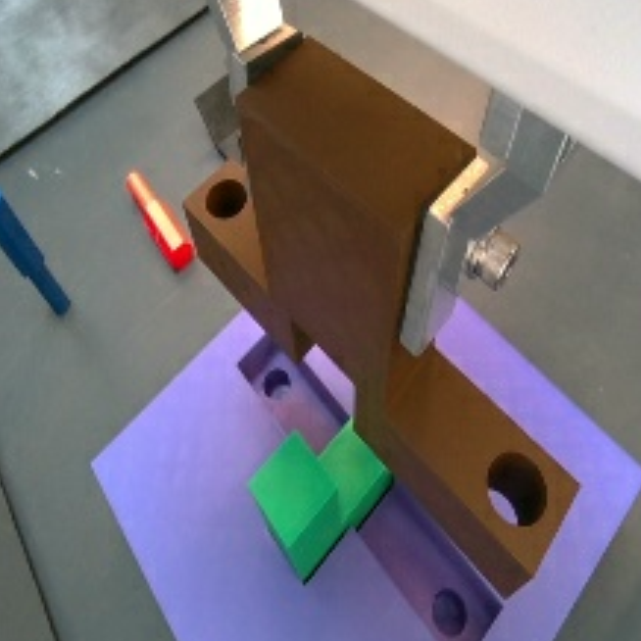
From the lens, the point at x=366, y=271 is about 5.3 inches away.
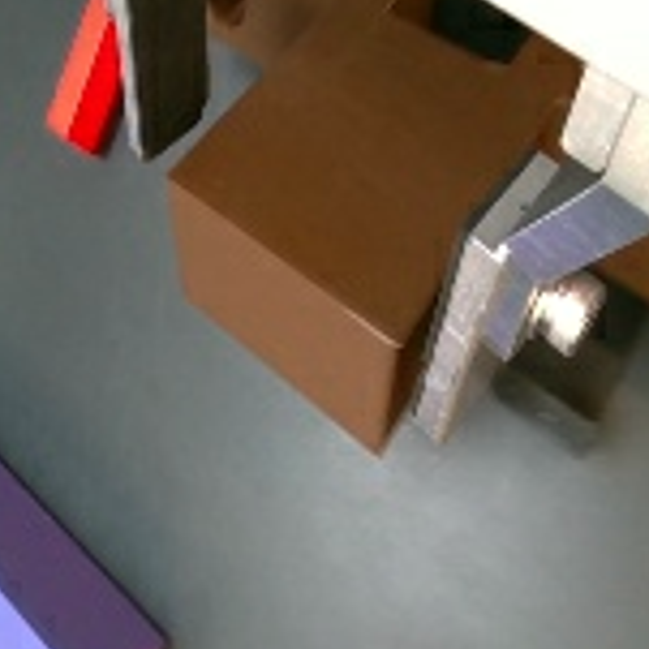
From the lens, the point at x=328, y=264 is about 5.4 inches away.
